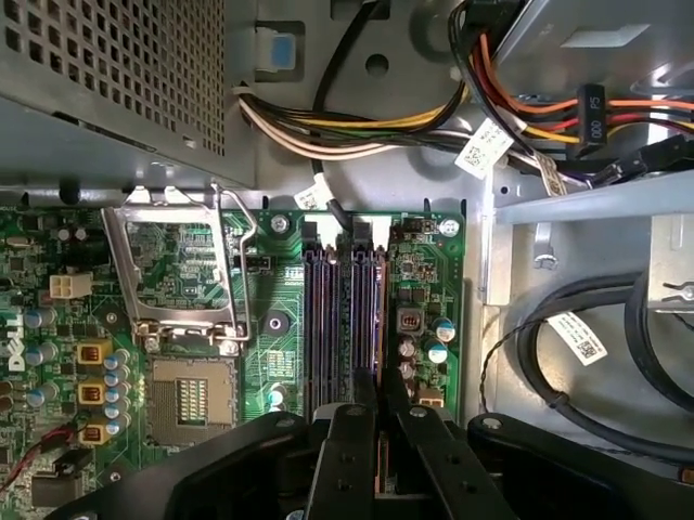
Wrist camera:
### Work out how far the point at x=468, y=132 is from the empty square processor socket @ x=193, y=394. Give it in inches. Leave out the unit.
6.6

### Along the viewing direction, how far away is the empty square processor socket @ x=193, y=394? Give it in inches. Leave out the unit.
7.6

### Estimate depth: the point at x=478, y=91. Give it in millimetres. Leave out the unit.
133

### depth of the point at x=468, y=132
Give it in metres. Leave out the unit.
0.185

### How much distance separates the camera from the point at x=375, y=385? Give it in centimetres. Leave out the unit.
15.6

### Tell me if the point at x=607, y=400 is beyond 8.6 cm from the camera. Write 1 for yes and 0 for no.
1

